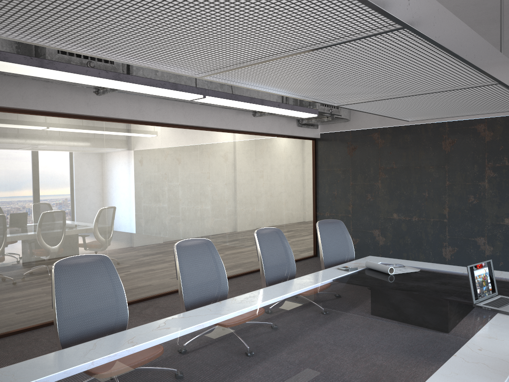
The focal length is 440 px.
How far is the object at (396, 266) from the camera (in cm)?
436.0
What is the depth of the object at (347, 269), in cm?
430.0
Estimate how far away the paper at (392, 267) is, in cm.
428.5
